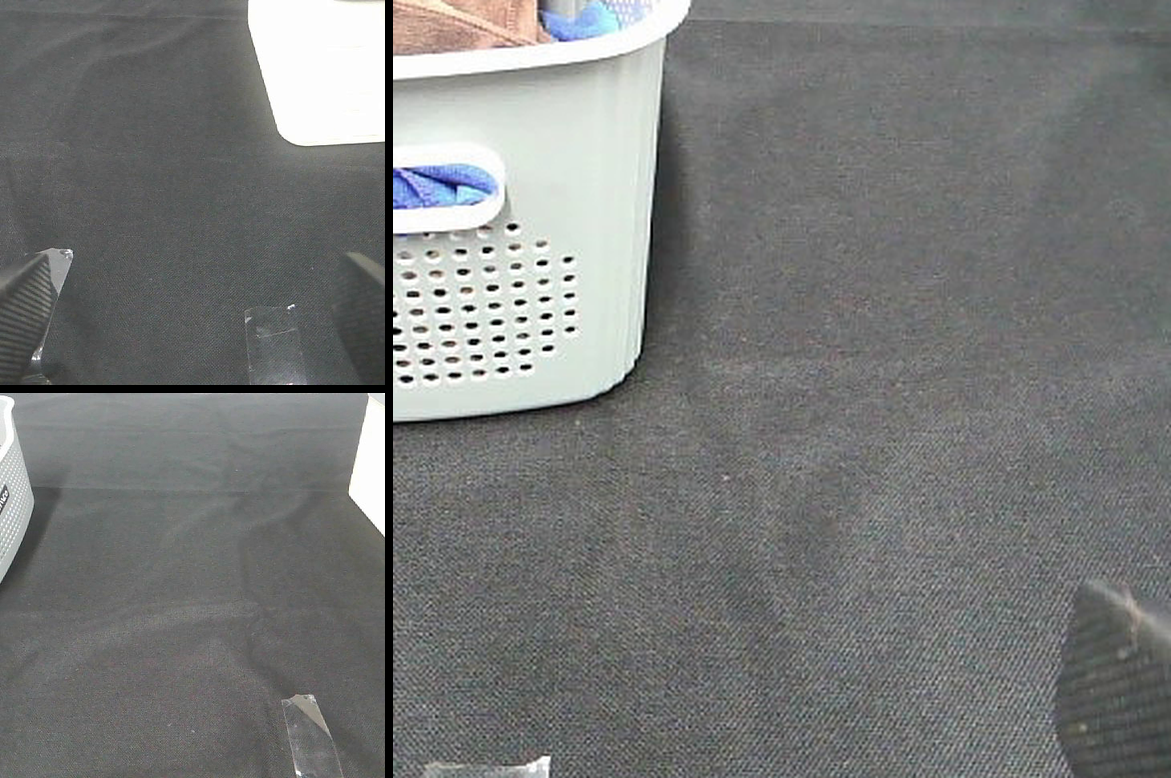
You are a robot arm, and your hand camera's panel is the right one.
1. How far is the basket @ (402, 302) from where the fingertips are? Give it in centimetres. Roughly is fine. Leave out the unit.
30
